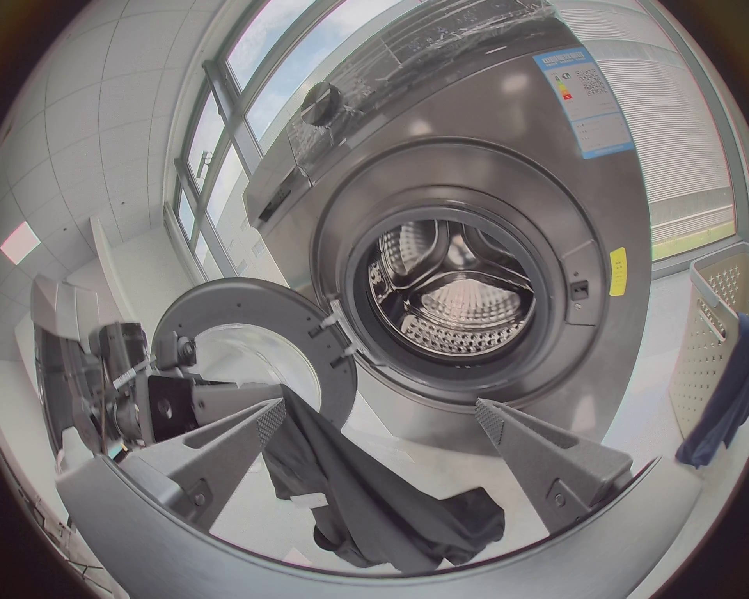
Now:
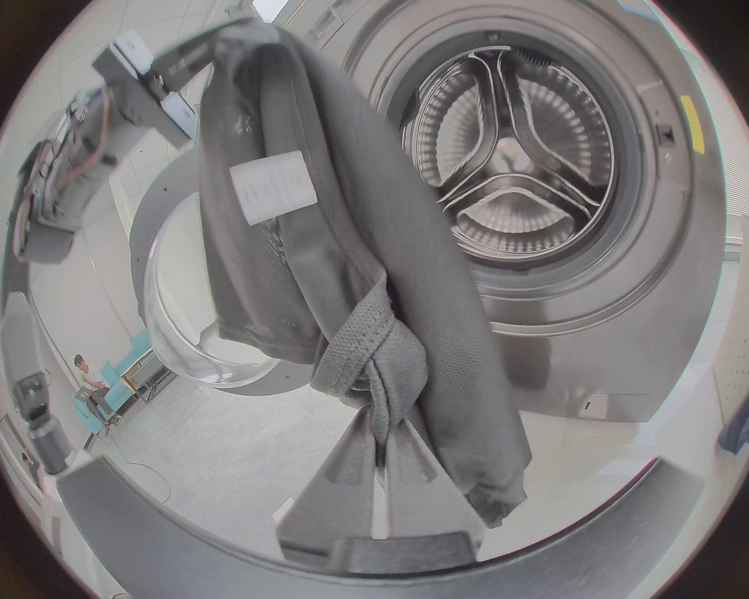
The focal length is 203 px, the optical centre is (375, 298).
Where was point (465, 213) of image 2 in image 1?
[428, 296]
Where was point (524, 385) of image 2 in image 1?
[481, 440]
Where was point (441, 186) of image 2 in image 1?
[406, 275]
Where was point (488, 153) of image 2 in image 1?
[443, 251]
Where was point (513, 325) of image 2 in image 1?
[462, 407]
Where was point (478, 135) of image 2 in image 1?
[434, 236]
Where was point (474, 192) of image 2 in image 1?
[435, 281]
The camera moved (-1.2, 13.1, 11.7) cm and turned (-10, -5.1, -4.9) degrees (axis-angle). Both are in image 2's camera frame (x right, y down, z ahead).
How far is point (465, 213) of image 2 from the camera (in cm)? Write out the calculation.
Same point in image 1: (428, 296)
Lens distortion: too large to triangulate
Estimated depth: about 49.1 cm
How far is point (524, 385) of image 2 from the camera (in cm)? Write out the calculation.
Same point in image 1: (481, 440)
Lens distortion: too large to triangulate
Estimated depth: about 30.0 cm
